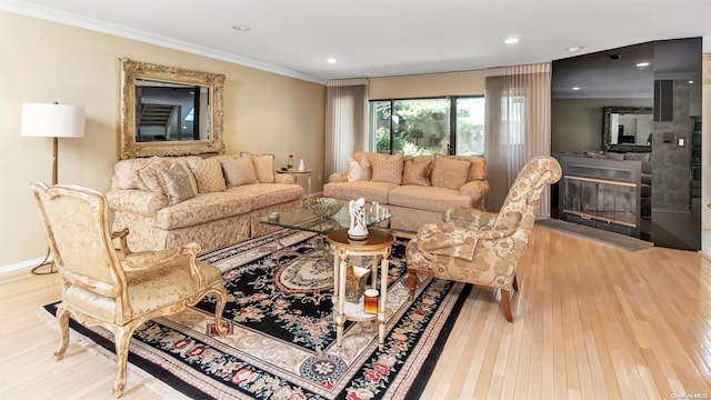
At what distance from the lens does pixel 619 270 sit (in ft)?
12.1

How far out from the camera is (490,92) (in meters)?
6.36

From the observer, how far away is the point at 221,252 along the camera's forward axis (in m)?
4.03

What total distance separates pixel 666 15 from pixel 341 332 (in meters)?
4.16

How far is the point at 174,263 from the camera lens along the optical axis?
91.0 inches

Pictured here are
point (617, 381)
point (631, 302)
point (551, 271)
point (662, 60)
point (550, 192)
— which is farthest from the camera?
point (550, 192)

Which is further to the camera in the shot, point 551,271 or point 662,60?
point 662,60

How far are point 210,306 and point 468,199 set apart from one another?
129 inches

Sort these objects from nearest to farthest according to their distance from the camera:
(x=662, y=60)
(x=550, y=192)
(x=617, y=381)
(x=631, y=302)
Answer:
(x=617, y=381) < (x=631, y=302) < (x=662, y=60) < (x=550, y=192)

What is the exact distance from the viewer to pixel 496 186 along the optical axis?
6.51 m

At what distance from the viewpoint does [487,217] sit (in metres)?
3.32

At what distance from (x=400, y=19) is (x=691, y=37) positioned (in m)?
3.37

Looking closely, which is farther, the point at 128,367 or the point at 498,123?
the point at 498,123

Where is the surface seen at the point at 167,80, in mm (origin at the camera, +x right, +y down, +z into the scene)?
(-2311, -1466, 4684)

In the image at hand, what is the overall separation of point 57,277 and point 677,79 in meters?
6.74

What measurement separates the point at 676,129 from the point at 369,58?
3909mm

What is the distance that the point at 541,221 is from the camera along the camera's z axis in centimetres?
578

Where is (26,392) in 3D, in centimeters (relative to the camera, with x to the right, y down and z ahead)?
(-158, 93, 183)

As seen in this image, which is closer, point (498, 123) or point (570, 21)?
point (570, 21)

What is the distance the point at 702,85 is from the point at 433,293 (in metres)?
4.43

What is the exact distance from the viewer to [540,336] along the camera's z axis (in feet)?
7.96

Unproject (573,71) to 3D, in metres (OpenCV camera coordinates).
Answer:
(3.09, -1.81, 5.40)

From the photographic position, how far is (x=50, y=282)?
10.6 feet
